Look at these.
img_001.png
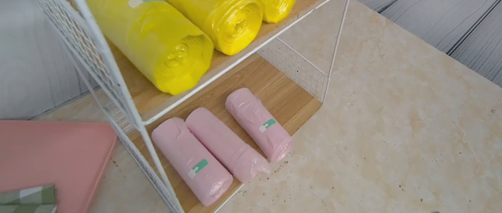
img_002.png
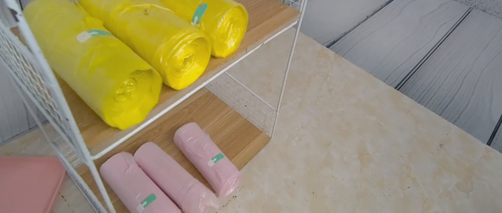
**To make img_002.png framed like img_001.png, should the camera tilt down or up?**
down

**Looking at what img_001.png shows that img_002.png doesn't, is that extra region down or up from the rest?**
down

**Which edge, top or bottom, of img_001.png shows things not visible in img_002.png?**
bottom

